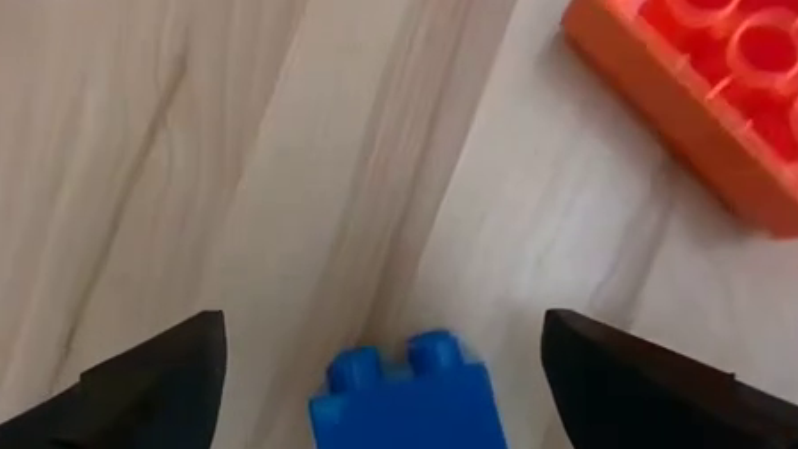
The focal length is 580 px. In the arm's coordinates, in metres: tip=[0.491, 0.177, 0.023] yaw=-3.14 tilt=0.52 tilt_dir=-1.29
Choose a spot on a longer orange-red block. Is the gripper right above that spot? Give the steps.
Longer orange-red block: at (734, 72)
Where the gripper would land: (399, 330)
Error right in the image ≈ 0.064 m
Error up in the image ≈ 0.048 m
Image right, in the arm's axes = (cos(yaw), sin(yaw)) = (cos(-3.14), sin(-3.14)) = (-1.000, -0.002)
Image up, in the arm's axes = (-sin(yaw), cos(yaw)) = (0.002, -1.000)
Move = error right × image right + error up × image up = 0.064 × (-1.000, -0.002) + 0.048 × (0.002, -1.000) = (-0.064, -0.048) m
Goal = tip + move = (0.491, 0.177) + (-0.064, -0.048) = (0.427, 0.129) m
Distance to move = √((-0.064)² + (-0.048)²) = 0.080 m
Lined up (within 0.02 m)? 0.080 ≥ 0.02, so no
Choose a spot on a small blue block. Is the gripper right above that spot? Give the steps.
Small blue block: at (408, 421)
Where the gripper would land: (399, 330)
Error right in the image ≈ 0.003 m
Error up in the image ≈ -0.015 m
Image right, in the arm's axes = (cos(yaw), sin(yaw)) = (cos(-3.14), sin(-3.14)) = (-1.000, -0.002)
Image up, in the arm's axes = (-sin(yaw), cos(yaw)) = (0.002, -1.000)
Move = error right × image right + error up × image up = 0.003 × (-1.000, -0.002) + (-0.015) × (0.002, -1.000) = (-0.003, 0.015) m
Goal = tip + move = (0.491, 0.177) + (-0.003, 0.015) = (0.488, 0.192) m
Distance to move = √((-0.003)² + 0.015²) = 0.015 m
Lined up (within 0.02 m)? 0.015 < 0.02, so yes
